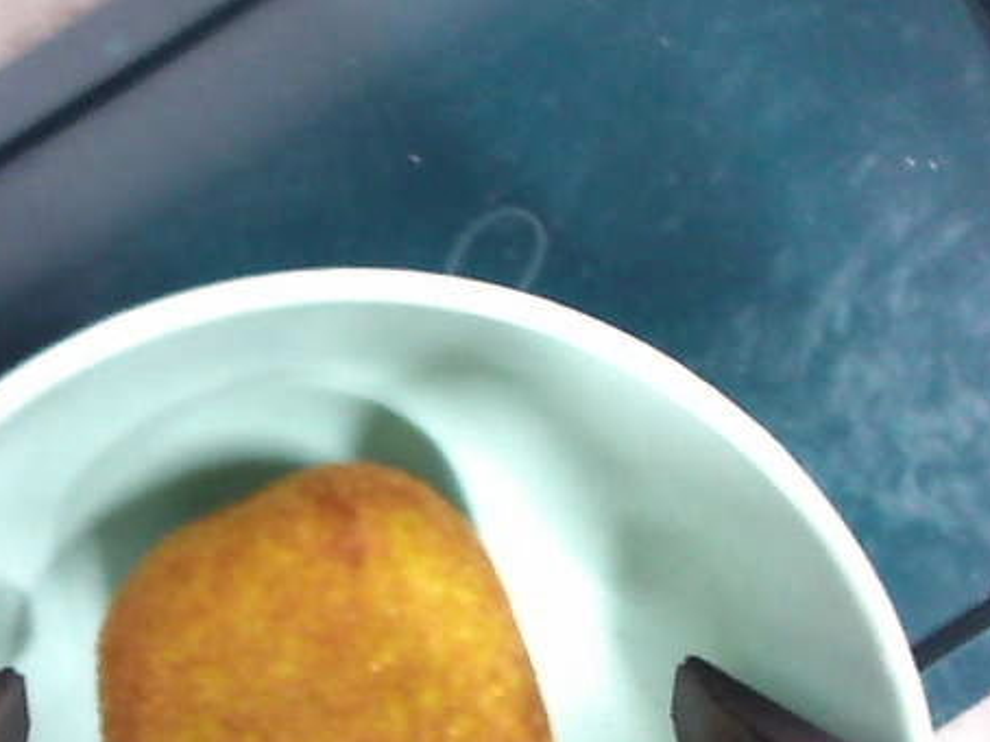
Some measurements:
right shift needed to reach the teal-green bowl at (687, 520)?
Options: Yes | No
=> Yes
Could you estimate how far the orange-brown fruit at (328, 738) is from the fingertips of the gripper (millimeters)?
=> 15 mm
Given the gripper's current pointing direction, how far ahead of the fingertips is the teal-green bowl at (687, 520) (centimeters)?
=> 0.8 cm
